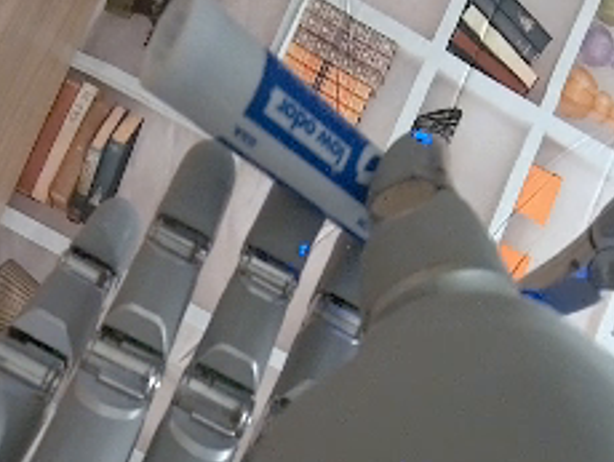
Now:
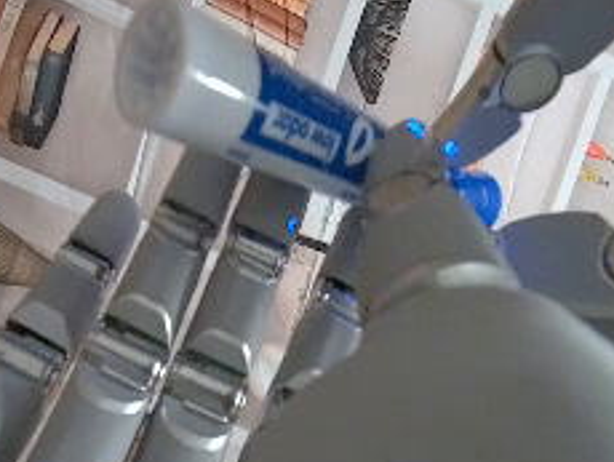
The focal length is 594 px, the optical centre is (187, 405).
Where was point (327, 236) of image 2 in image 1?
hidden
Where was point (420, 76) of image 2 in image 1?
[468, 186]
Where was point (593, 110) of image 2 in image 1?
out of view
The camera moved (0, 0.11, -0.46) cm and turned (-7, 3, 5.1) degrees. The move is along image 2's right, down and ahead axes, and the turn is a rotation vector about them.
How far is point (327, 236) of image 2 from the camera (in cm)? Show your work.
Match in image 1: hidden, so can't triangulate
Depth by eye: about 62.8 cm
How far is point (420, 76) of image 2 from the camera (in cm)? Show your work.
Match in image 1: (468, 186)
Lens distortion: small, but non-square pixels can throw off triangulation
Depth by eye: about 63.3 cm
